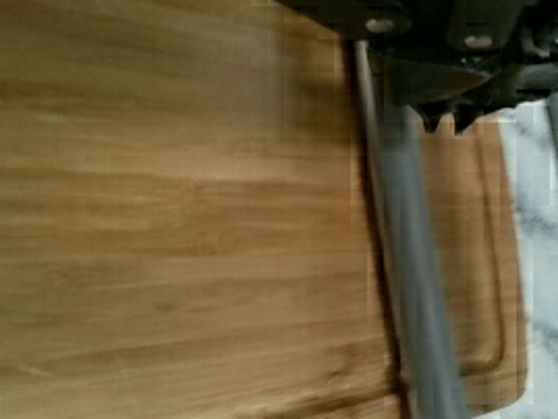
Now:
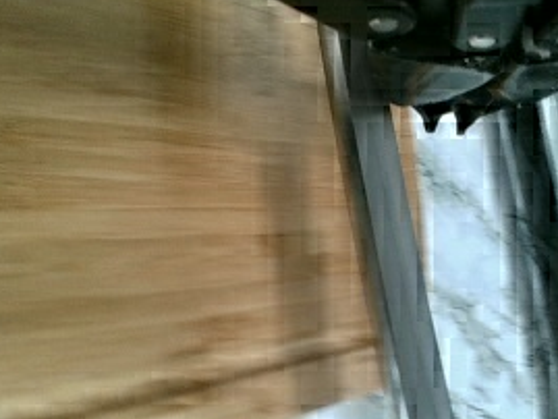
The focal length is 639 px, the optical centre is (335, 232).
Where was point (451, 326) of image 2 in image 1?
[546, 357]
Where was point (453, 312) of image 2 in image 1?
[547, 342]
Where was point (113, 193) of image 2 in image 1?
[274, 240]
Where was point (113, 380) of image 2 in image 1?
[280, 396]
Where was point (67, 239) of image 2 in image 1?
[243, 279]
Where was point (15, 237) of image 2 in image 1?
[207, 278]
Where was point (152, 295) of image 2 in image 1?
[305, 325]
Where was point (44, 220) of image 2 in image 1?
[227, 264]
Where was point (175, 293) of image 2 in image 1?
[322, 323]
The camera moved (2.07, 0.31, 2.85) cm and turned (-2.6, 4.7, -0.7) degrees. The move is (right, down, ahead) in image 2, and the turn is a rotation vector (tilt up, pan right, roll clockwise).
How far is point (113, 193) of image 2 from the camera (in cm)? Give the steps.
Same point in image 1: (274, 240)
Lens distortion: small
Corrected for the turn = (274, 240) rotated by (2.6, -4.7, 0.7) degrees = (221, 210)
Shift in x = 221 - 113 = 108 px
Pixels from centre = 221 - 335 = -114 px
Depth = (focal length * move right - pixels from centre * move ahead) / shift = (639 * 2.07 - (-114) * 2.85) / 108 = (1322.73 - (-324.9)) / 108 = 1647.63 / 108 = 15.3 cm
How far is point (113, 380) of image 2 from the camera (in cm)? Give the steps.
Same point in image 1: (280, 396)
Lens distortion: small
Corrected for the turn = (280, 396) rotated by (2.6, -4.7, 0.7) degrees = (226, 366)
Shift in x = 226 - 113 = 113 px
Pixels from centre = 226 - 335 = -109 px
Depth = (focal length * move right - pixels from centre * move ahead) / shift = (639 * 2.07 - (-109) * 2.85) / 113 = (1322.73 - (-310.65)) / 113 = 1633.38 / 113 = 14.5 cm
